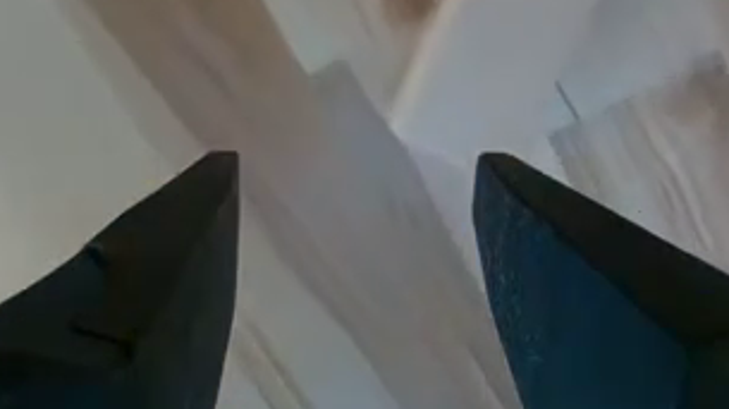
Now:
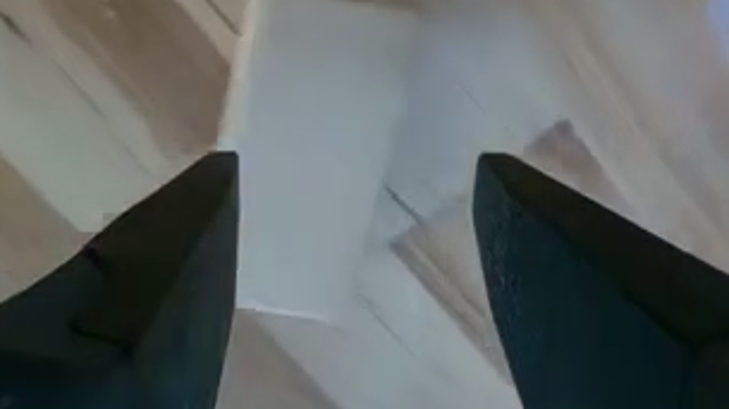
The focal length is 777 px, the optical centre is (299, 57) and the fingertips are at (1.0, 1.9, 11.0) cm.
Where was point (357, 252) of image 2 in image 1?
[524, 134]
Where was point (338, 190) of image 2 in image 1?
[523, 69]
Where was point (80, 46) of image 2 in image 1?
out of view
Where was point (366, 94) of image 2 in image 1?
out of view
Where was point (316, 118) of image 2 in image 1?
[518, 5]
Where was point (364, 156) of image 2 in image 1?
[550, 52]
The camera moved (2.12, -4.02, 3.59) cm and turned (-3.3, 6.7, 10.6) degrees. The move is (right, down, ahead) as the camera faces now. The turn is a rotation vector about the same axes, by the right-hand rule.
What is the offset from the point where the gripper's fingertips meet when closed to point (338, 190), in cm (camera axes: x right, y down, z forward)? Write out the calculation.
Match in image 1: (523, 69)
Lens distortion: small
Without the rotation = (523, 69) rotated by (3.3, -6.7, -10.6) degrees = (423, -7)
Parallax in y = -7 − 190 = -197 px
Pixels from centre = -7 − 57 = -64 px
Depth = (focal length × move down − pixels from centre × move ahead) / parallax = (777 × (-4.02) − (-64) × 3.59) / (-197) = (-3123.54 − (-229.76)) / (-197) = -2893.78 / (-197) = 14.7 cm
Right of the camera = (x − centre x) × depth / focal length = (338 − 299) × 14.7 / 777 = 0.7 cm
Down from the camera = (y − centre y) × depth / focal length = (190 − 57) × 14.7 / 777 = 2.5 cm
Offset = (right, down, depth) − fingertips = (0.7, 2.5, 14.7) − (1.0, 1.9, 11.0) = (-0.3, 0.6, 3.7) cm
If I closed now, would that point be between the fingertips? no
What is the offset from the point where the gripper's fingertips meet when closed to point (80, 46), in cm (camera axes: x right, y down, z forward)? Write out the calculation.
Match in image 1: out of view, so can't triangulate
Estimated depth ≈ 13.9 cm
Right of the camera = (x − centre x) × depth / focal length = (80 − 299) × 13.9 / 777 = -3.9 cm
Down from the camera = (y − centre y) × depth / focal length = (46 − 57) × 13.9 / 777 = -0.2 cm
Offset = (right, down, depth) − fingertips = (-3.9, -0.2, 13.9) − (1.0, 1.9, 11.0) = (-4.9, -2.1, 2.9) cm
If I closed now, would that point be between the fingertips? no
